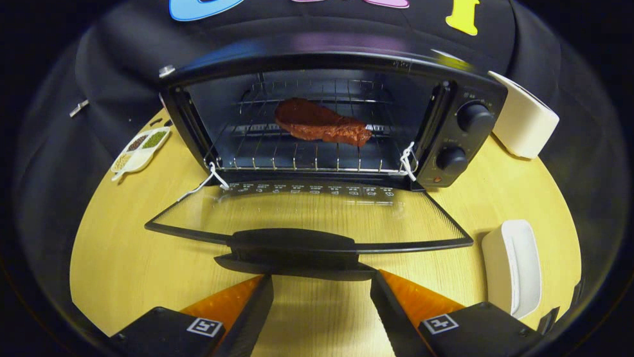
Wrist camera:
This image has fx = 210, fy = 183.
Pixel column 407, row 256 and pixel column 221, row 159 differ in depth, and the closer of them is pixel column 407, row 256.
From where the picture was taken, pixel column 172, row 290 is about 179 mm away.
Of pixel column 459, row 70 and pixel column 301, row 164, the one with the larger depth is pixel column 301, row 164.
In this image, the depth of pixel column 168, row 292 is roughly 176 mm.
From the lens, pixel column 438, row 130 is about 173 mm away.
